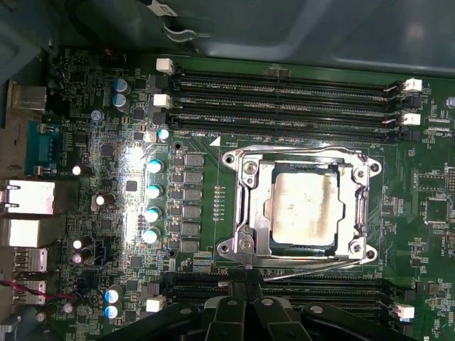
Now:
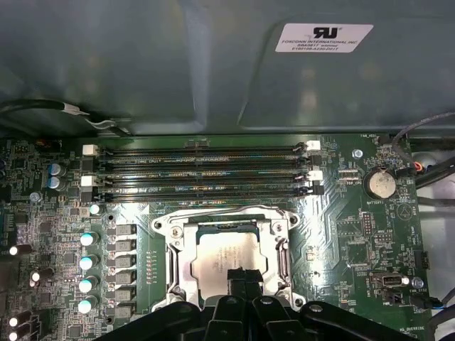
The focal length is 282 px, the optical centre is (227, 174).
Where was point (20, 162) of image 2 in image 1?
[80, 75]
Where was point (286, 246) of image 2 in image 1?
[365, 195]
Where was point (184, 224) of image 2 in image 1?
[259, 160]
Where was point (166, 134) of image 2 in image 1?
[243, 59]
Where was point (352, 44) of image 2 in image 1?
out of view
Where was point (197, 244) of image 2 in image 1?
[272, 182]
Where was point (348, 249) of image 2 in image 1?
[428, 204]
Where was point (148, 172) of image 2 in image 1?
[221, 99]
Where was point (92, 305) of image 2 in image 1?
[157, 236]
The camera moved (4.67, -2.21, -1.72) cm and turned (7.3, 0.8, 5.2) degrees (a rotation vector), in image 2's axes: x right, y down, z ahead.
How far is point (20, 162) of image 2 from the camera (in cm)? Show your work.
Match in image 1: (80, 75)
Lens distortion: small
Corrected for the turn = (80, 75) rotated by (-7.3, -0.8, -5.2) degrees = (73, 127)
Shift in x = 73 - 20 = 53 px
Pixels from centre = 73 - 227 = -154 px
Depth = (focal length × move right - pixels from centre × move ahead) / shift = (282 × 4.67 - (-154) × (-1.72)) / 53 = (1316.94 - 264.88) / 53 = 1052.06 / 53 = 19.9 cm
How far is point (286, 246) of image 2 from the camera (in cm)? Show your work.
Match in image 1: (365, 195)
Lens distortion: small
Corrected for the turn = (365, 195) rotated by (-7.3, -0.8, -5.2) degrees = (365, 219)
Shift in x = 365 - 286 = 79 px
Pixels from centre = 365 - 227 = 138 px
Depth = (focal length × move right - pixels from centre × move ahead) / shift = (282 × 4.67 - 138 × (-1.72)) / 79 = (1316.94 - (-237.36)) / 79 = 1554.3 / 79 = 19.7 cm
